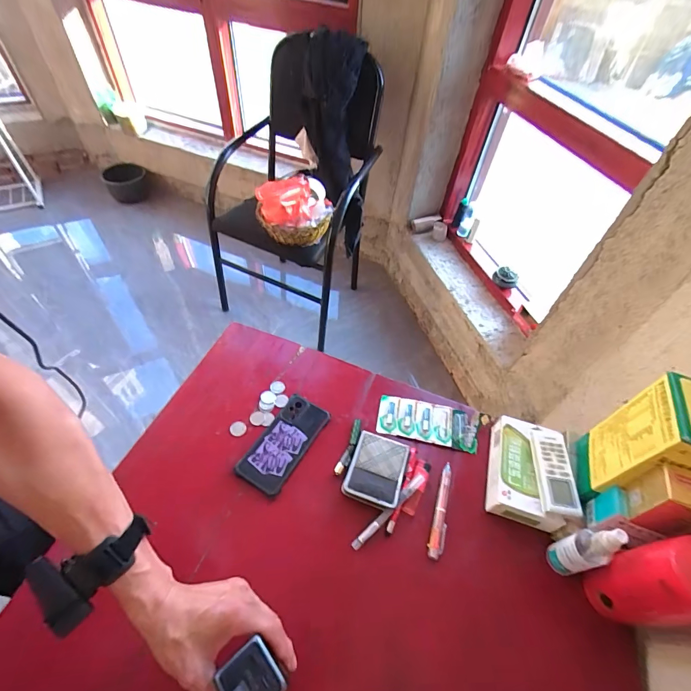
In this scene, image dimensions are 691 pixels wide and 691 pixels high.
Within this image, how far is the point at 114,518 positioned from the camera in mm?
344

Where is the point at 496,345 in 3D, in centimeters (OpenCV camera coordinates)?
(50.5, 0.1, 122.4)

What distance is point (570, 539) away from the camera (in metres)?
0.480

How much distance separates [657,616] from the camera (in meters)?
0.401

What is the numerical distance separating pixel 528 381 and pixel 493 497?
2.219 feet

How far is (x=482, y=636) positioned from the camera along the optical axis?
1.493ft

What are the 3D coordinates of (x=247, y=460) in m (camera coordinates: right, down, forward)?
(-0.151, 0.177, 0.560)

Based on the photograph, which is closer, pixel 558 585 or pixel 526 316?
pixel 558 585

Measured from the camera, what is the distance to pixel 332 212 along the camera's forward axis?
1.197 metres

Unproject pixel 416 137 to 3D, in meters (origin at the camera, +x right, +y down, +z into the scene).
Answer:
(0.264, -0.774, 1.358)

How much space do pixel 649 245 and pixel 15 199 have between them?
2.757 metres

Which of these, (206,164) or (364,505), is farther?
(206,164)

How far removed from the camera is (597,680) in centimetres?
43.6

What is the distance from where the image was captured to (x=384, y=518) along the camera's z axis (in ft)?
1.718

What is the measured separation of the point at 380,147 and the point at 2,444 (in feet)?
4.446

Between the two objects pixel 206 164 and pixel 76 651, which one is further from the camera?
pixel 206 164

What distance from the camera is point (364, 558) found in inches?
19.53

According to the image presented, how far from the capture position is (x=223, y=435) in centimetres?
59.3

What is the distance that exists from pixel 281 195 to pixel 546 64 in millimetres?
909

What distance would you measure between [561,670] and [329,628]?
0.929 ft

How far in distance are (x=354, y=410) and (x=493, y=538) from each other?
28.3cm

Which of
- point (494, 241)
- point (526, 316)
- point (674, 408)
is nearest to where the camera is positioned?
point (674, 408)

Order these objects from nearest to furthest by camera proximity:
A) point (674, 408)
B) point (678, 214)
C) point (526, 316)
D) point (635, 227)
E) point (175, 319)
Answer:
point (674, 408) < point (678, 214) < point (635, 227) < point (526, 316) < point (175, 319)
